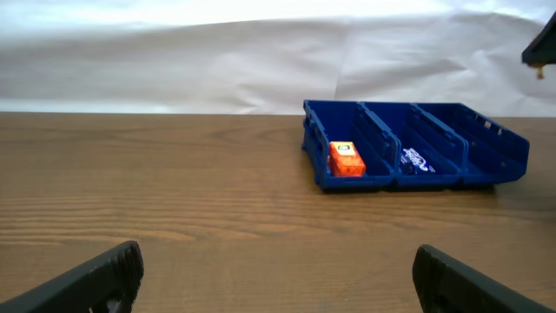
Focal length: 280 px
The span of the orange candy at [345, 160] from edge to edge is 0.046 m.
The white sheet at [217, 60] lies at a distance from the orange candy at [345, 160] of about 0.330 m.
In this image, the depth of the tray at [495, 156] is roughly 0.433 m.
